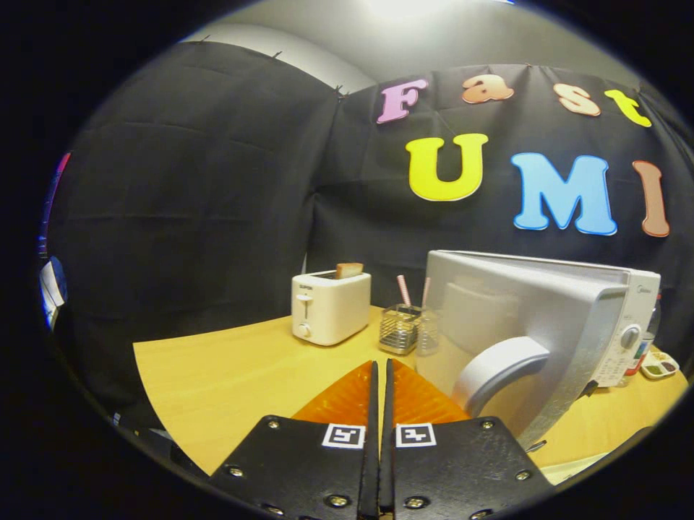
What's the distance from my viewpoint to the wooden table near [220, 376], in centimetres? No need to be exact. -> Approximately 31 cm.
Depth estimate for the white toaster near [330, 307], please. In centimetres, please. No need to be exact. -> It's about 48 cm away.
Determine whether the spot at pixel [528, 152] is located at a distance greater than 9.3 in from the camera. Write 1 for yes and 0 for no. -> 1
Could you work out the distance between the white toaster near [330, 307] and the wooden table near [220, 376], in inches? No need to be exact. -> Around 11 in.
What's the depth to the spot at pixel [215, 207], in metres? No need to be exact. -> Depth: 0.76 m.
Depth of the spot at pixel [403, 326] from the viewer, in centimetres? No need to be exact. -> 46 cm, roughly.
